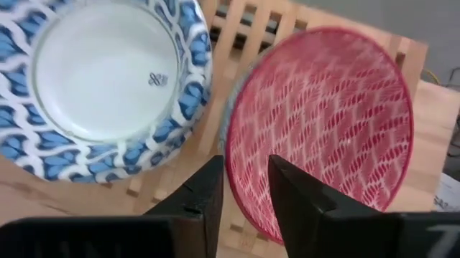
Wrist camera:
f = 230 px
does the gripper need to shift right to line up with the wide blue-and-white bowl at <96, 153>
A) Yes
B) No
B)
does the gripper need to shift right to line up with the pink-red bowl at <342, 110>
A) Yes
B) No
A)
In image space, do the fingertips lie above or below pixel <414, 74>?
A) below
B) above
A)
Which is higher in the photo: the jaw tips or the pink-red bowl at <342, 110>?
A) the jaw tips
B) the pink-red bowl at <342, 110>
B)
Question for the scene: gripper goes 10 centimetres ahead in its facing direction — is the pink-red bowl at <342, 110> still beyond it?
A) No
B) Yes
A)
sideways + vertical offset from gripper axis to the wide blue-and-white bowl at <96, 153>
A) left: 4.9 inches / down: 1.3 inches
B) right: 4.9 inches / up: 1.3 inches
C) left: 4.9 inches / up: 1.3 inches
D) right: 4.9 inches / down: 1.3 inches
A)
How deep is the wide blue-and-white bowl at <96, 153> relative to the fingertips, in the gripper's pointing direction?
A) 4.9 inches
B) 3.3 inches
B)
